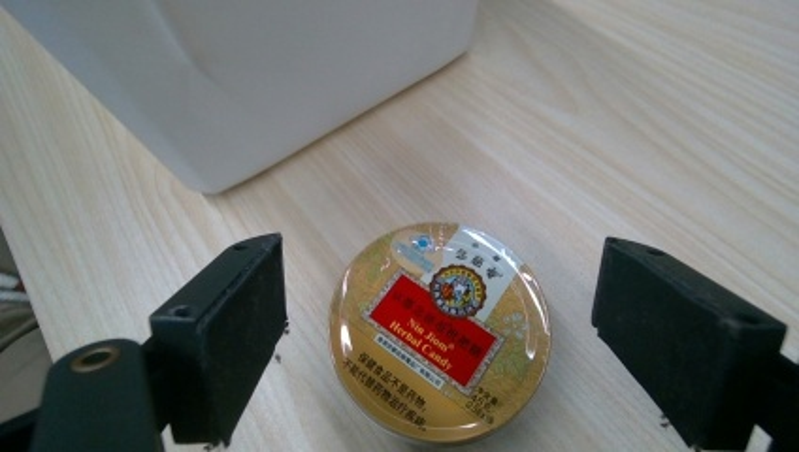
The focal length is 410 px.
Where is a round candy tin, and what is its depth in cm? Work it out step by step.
Pixel: (440, 322)
Edges: (330, 334), (549, 334)
Apparent span = 549 - 330 = 219 px
True span ≈ 6.6 cm
Depth = focal length × true span / apparent span = 410 × 6.6 / 219 = 12.4 cm
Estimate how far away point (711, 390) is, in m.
0.07
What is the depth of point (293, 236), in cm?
17.1
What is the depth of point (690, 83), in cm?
19.9
